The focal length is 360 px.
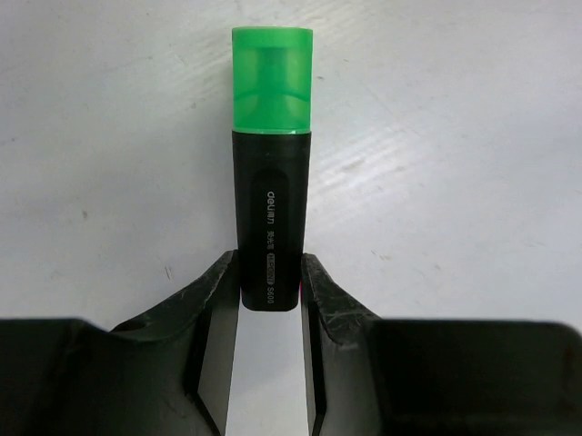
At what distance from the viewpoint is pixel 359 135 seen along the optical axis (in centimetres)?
17.1

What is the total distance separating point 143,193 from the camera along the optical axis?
0.158 meters

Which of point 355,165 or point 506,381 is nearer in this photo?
point 506,381

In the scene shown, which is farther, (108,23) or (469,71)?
(469,71)

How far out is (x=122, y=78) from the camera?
0.474 feet

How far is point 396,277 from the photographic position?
19.7 centimetres

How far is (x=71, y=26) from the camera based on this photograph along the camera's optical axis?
13.6cm

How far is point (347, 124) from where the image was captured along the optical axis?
0.168 m

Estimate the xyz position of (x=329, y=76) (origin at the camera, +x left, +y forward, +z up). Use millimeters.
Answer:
(-21, 161, 65)

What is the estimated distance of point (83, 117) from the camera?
0.145 m

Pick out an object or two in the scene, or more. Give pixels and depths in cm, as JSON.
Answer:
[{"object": "green cap", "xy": [272, 86], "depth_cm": 11.3}]

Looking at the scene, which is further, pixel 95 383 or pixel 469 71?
pixel 469 71

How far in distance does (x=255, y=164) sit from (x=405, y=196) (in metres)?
0.095

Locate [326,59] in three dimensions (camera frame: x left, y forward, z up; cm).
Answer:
(-1.9, 15.8, 7.2)

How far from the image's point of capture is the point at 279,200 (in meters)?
0.128

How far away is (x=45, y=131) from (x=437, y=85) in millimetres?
176

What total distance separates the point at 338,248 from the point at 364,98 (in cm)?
7.4

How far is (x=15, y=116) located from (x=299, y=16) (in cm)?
12.3
